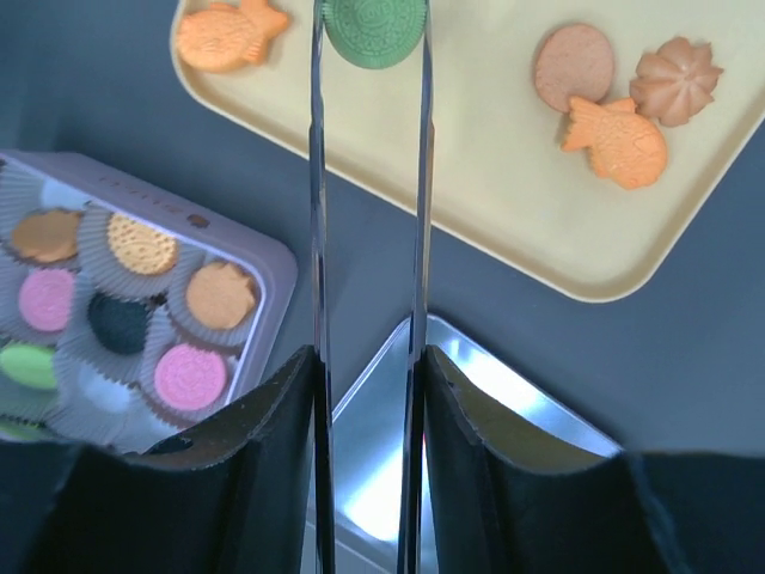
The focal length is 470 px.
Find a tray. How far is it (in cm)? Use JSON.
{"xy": [524, 200], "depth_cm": 27.5}
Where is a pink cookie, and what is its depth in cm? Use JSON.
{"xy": [46, 292], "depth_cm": 30.4}
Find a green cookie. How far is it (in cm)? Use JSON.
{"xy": [28, 364], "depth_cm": 31.6}
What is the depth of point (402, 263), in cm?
29.7
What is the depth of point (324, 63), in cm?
26.9
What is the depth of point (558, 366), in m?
0.302
